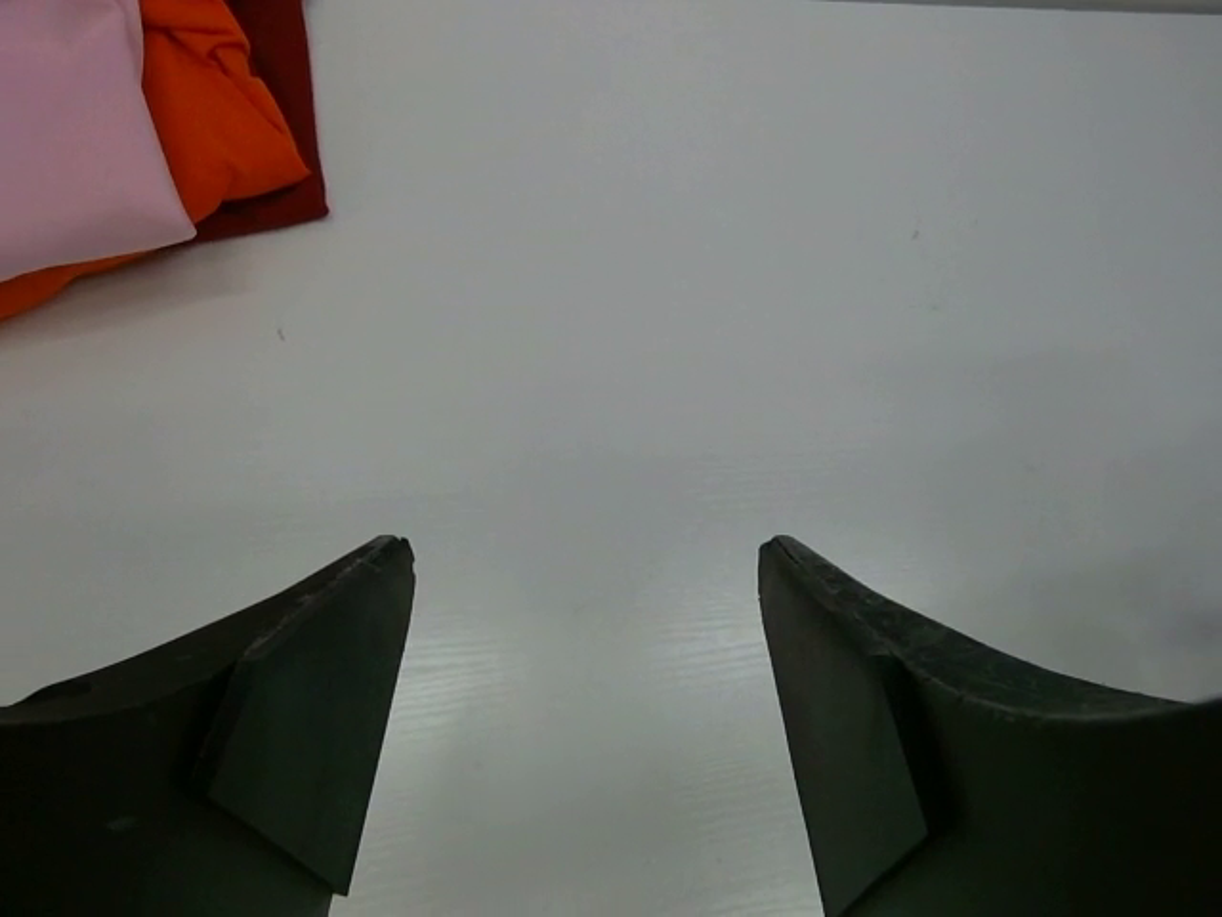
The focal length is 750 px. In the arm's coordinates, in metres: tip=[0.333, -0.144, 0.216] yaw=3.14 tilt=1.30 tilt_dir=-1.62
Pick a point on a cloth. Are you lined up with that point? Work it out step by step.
Cloth: at (86, 186)
Spot straight below the gripper: (537, 682)
Gap right in the picture ≈ -0.206 m
Gap up in the picture ≈ 0.200 m
Picture right, in the arm's axes = (cos(yaw), sin(yaw)) = (cos(3.14), sin(3.14)) = (-1.000, 0.002)
Picture up, in the arm's axes = (-sin(yaw), cos(yaw)) = (-0.002, -1.000)
Move = gap right × picture right + gap up × picture up = -0.206 × (-1.000, 0.002) + 0.200 × (-0.002, -1.000) = (0.206, -0.200) m
Goal = tip + move = (0.333, -0.144) + (0.206, -0.200) = (0.539, -0.344) m
Length of the move = √(0.206² + (-0.200)²) = 0.287 m
Lined up (within 0.02 m)? 0.287 ≥ 0.02, so no
